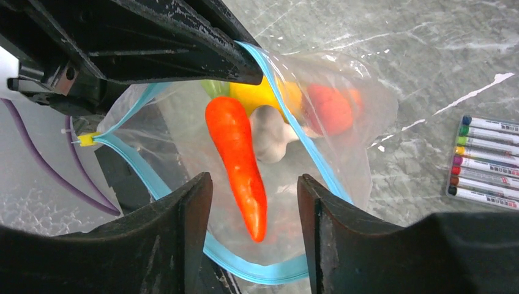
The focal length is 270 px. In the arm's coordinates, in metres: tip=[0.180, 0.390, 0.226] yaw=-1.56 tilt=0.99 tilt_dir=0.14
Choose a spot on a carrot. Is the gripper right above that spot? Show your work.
Carrot: pixel (227, 122)
Where the gripper would land: (292, 177)
Gap right in the image ≈ -0.039 m
Gap up in the image ≈ 0.046 m
Image right, in the arm's axes = (cos(yaw), sin(yaw)) = (cos(-1.56), sin(-1.56)) = (0.011, -1.000)
Image up, in the arm's axes = (-sin(yaw), cos(yaw)) = (1.000, 0.011)
Move = gap right × image right + gap up × image up = -0.039 × (0.011, -1.000) + 0.046 × (1.000, 0.011) = (0.046, 0.040) m
Target = tip + move = (0.180, 0.390) + (0.046, 0.040) = (0.226, 0.430) m
Length of the move = √(0.046² + 0.040²) = 0.061 m
Lined up (within 0.02 m)? 0.061 ≥ 0.02, so no
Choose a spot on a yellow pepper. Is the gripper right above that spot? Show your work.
Yellow pepper: pixel (254, 96)
Where the gripper would land: (292, 177)
Gap right in the image ≈ -0.018 m
Gap up in the image ≈ 0.071 m
Image right, in the arm's axes = (cos(yaw), sin(yaw)) = (cos(-1.56), sin(-1.56)) = (0.011, -1.000)
Image up, in the arm's axes = (-sin(yaw), cos(yaw)) = (1.000, 0.011)
Move = gap right × image right + gap up × image up = -0.018 × (0.011, -1.000) + 0.071 × (1.000, 0.011) = (0.071, 0.019) m
Target = tip + move = (0.180, 0.390) + (0.071, 0.019) = (0.251, 0.409) m
Length of the move = √(0.071² + 0.019²) = 0.073 m
Lined up (within 0.02 m)? 0.073 ≥ 0.02, so no
